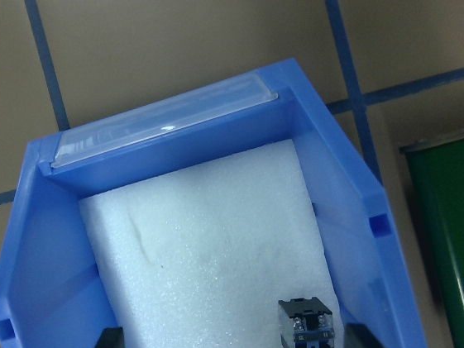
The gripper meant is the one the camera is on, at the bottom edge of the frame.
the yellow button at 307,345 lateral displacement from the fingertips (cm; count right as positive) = +5.7
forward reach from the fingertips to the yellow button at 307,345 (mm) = 91
